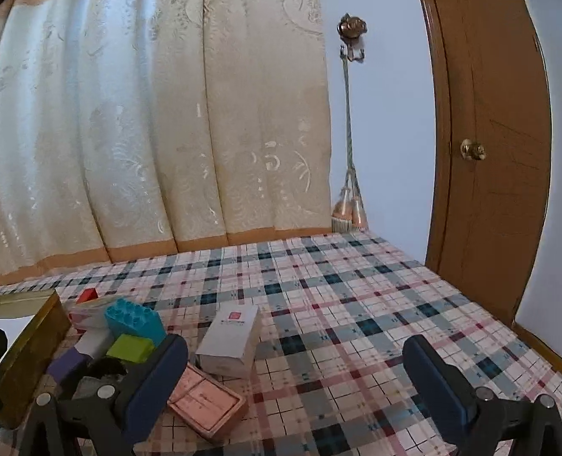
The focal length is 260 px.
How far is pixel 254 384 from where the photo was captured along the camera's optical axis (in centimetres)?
18.4

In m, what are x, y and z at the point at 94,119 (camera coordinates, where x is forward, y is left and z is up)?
(0.344, 0.328, 0.203)

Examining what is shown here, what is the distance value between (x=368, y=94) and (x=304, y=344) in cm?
51.2

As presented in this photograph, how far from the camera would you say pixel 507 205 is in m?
0.69

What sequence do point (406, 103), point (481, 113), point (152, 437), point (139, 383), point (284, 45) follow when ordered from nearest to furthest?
1. point (139, 383)
2. point (152, 437)
3. point (284, 45)
4. point (406, 103)
5. point (481, 113)

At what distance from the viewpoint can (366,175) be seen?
21.42 inches

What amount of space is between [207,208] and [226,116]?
16.4 cm

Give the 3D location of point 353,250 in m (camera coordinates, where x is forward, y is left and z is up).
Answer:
(0.434, -0.124, -0.037)

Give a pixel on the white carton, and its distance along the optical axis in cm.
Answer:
(230, 340), 20.4 cm

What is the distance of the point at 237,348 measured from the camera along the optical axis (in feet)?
0.64

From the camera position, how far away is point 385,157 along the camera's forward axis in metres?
0.55

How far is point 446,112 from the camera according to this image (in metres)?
0.55

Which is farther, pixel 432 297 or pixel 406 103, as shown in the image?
pixel 406 103

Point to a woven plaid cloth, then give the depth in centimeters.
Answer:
(355, 351), 21.3 centimeters

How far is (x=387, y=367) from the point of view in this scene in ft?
0.62

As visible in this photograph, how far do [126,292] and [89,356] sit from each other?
0.16m

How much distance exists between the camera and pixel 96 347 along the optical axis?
19.5cm

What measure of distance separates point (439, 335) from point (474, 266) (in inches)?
28.29

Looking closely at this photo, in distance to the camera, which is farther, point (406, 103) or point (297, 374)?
point (406, 103)
